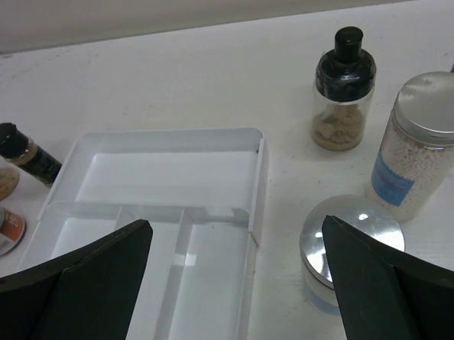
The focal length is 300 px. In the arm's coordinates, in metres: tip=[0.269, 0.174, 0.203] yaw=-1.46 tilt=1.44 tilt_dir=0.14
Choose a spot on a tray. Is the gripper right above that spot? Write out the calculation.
Tray: pixel (196, 182)
Spot straight below the gripper: (280, 301)
Error right in the picture ≈ -0.099 m
Error up in the picture ≈ 0.150 m
Picture right, in the arm's axes = (cos(yaw), sin(yaw)) = (cos(-1.46), sin(-1.46)) = (0.111, -0.994)
Picture up, in the arm's axes = (-sin(yaw), cos(yaw)) = (0.994, 0.111)
Move = error right × picture right + error up × picture up = -0.099 × (0.111, -0.994) + 0.150 × (0.994, 0.111) = (0.138, 0.115) m
Target = tip + move = (0.269, 0.174) + (0.138, 0.115) = (0.407, 0.289) m
Length of the move = √(0.138² + 0.115²) = 0.180 m
Lined up (within 0.02 m)? 0.180 ≥ 0.02, so no
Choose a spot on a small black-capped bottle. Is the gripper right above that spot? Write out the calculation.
Small black-capped bottle: pixel (345, 70)
Spot straight below the gripper: (280, 301)
Error right in the picture ≈ 0.089 m
Error up in the picture ≈ 0.184 m
Picture right, in the arm's axes = (cos(yaw), sin(yaw)) = (cos(-1.46), sin(-1.46)) = (0.111, -0.994)
Picture up, in the arm's axes = (-sin(yaw), cos(yaw)) = (0.994, 0.111)
Move = error right × picture right + error up × picture up = 0.089 × (0.111, -0.994) + 0.184 × (0.994, 0.111) = (0.193, -0.068) m
Target = tip + move = (0.269, 0.174) + (0.193, -0.068) = (0.462, 0.106) m
Length of the move = √(0.193² + (-0.068)²) = 0.205 m
Lined up (within 0.02 m)? 0.205 ≥ 0.02, so no
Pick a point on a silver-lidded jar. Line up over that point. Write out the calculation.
Silver-lidded jar: pixel (440, 110)
Spot straight below the gripper: (280, 301)
Error right in the picture ≈ 0.133 m
Error up in the picture ≈ 0.088 m
Picture right, in the arm's axes = (cos(yaw), sin(yaw)) = (cos(-1.46), sin(-1.46)) = (0.111, -0.994)
Picture up, in the arm's axes = (-sin(yaw), cos(yaw)) = (0.994, 0.111)
Move = error right × picture right + error up × picture up = 0.133 × (0.111, -0.994) + 0.088 × (0.994, 0.111) = (0.102, -0.122) m
Target = tip + move = (0.269, 0.174) + (0.102, -0.122) = (0.371, 0.052) m
Length of the move = √(0.102² + (-0.122)²) = 0.159 m
Lined up to begin with (within 0.02 m)? 0.159 ≥ 0.02, so no
